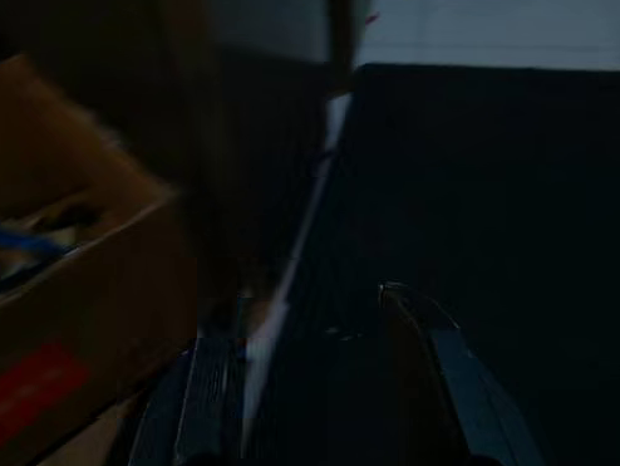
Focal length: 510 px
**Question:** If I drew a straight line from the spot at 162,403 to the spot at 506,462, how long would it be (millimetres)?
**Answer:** 49 millimetres

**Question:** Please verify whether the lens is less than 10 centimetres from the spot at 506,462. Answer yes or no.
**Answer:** yes

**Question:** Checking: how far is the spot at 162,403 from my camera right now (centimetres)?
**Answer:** 7.6 centimetres

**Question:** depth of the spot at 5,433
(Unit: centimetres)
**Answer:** 39.0 centimetres

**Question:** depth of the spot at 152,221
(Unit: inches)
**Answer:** 14.6 inches

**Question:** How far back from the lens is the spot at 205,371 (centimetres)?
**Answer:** 8.2 centimetres

